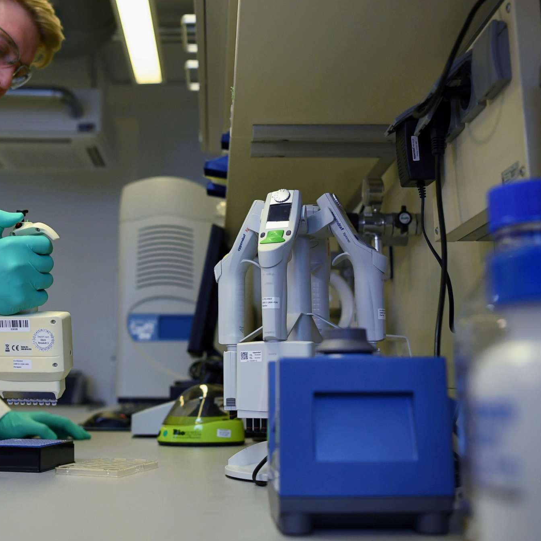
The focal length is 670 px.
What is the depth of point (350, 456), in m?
0.600
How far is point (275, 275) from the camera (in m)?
1.121
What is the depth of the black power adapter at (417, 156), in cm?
121.0
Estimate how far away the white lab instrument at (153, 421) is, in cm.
183.6
